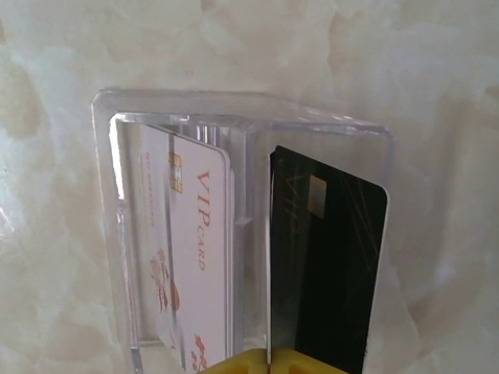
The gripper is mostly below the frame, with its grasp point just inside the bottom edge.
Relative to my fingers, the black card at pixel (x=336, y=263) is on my right.
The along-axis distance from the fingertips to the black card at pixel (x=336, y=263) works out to 1 in.
